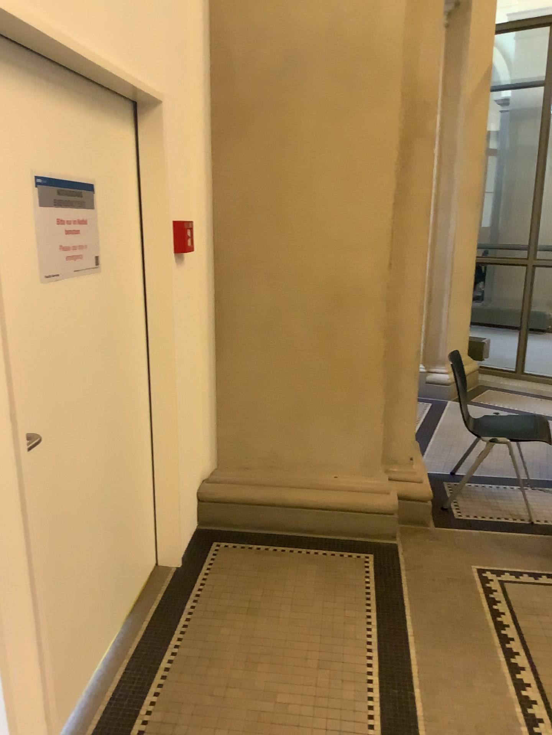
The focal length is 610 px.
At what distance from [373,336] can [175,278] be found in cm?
97

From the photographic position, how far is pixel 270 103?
2742 millimetres

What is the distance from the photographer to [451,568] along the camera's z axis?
110 inches

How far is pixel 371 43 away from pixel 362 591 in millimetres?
2365

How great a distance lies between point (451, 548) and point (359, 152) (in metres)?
1.92

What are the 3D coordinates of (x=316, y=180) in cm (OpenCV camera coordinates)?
(19, -82, 279)

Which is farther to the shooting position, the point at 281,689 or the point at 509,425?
the point at 509,425

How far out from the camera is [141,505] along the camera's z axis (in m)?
2.64

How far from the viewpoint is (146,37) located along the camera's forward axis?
2.17 meters

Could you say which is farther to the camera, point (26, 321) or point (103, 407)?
point (103, 407)

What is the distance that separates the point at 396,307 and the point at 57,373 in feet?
5.86

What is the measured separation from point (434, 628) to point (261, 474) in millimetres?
1127

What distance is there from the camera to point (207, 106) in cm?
282

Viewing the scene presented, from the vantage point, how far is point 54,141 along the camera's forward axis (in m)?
1.74

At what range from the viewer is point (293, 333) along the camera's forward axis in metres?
2.98

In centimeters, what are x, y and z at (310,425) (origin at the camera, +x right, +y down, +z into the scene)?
(18, 33, 307)

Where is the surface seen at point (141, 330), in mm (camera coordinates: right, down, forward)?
(-552, -121, 2516)

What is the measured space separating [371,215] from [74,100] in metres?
1.42

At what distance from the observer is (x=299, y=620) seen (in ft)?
7.99

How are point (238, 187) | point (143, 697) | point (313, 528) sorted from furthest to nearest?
point (313, 528)
point (238, 187)
point (143, 697)

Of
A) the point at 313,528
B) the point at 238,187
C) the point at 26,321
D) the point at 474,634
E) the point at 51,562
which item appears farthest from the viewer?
the point at 313,528

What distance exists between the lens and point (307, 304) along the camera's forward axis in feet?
9.63

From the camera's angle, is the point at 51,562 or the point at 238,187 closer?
the point at 51,562
